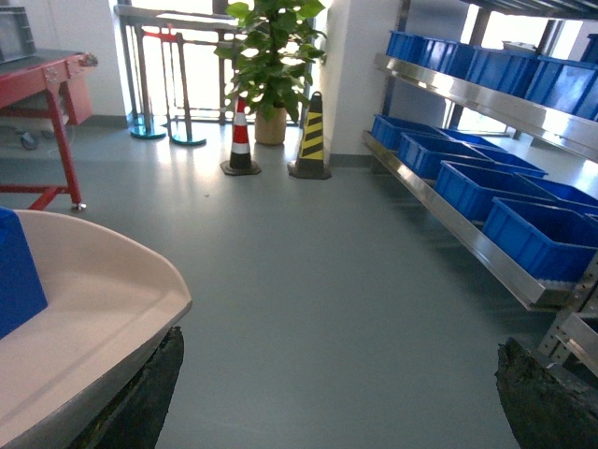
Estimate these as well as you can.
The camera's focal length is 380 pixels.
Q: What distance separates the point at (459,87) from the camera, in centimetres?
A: 178.3 cm
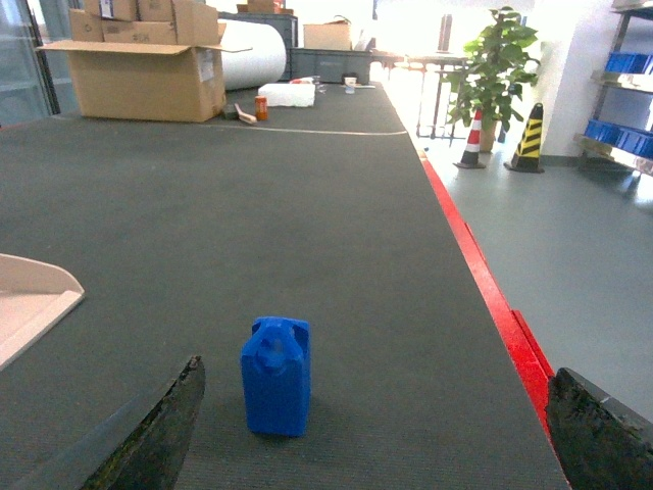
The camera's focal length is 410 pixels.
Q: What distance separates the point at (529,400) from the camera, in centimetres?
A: 36.4 cm
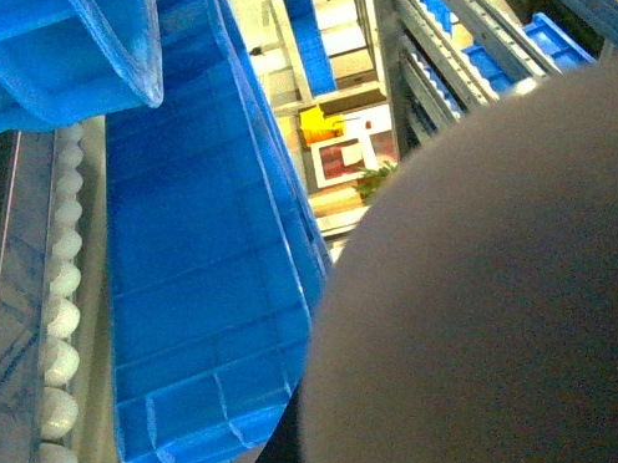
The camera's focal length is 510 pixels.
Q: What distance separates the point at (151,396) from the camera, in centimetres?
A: 33.8 cm
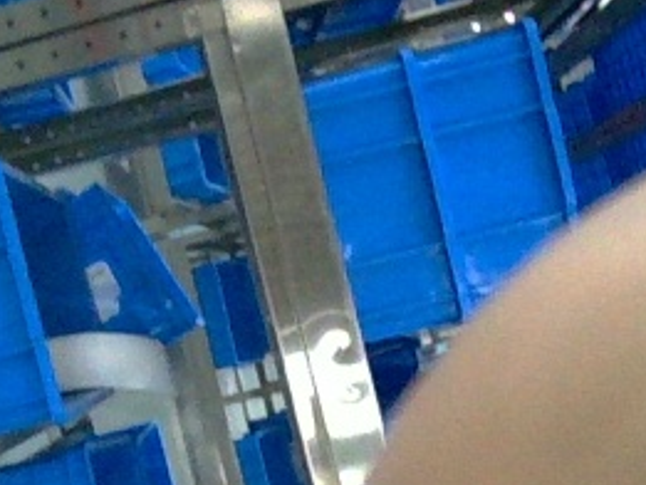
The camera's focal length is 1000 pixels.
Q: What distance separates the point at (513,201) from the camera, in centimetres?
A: 125.5 cm
